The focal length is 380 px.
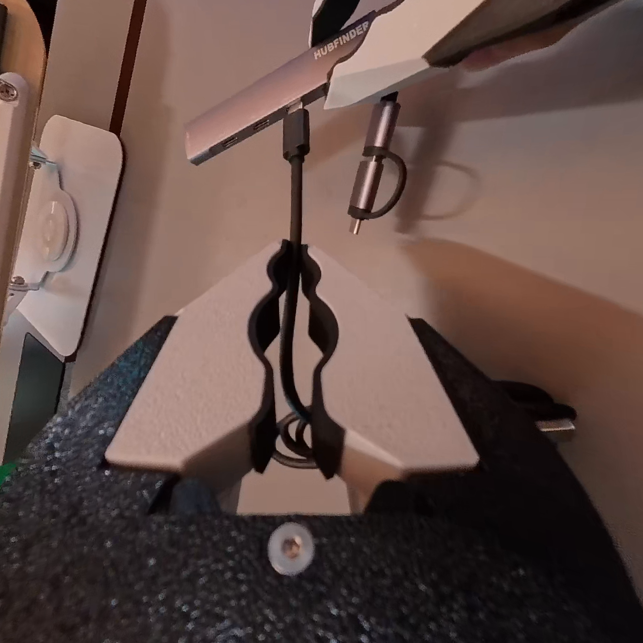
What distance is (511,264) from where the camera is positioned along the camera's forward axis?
17.9cm

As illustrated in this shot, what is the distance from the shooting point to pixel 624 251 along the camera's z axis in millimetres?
159

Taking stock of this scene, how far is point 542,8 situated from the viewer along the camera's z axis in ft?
0.278

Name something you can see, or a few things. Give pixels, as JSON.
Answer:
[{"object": "limp black cable", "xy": [295, 195]}]

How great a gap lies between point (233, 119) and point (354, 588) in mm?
182

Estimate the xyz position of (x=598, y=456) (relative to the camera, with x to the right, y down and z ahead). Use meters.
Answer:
(0.110, 0.053, 0.169)

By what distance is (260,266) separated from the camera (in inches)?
4.52

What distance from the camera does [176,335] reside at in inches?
3.51

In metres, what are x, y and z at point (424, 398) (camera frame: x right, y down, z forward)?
(0.020, 0.015, 0.079)

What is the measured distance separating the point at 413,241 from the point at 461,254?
24 mm

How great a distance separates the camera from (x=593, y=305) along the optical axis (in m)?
0.165

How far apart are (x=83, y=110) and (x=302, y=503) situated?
41.0 cm

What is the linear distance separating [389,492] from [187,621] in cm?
3.2

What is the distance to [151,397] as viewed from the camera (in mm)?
75

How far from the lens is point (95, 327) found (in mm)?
352
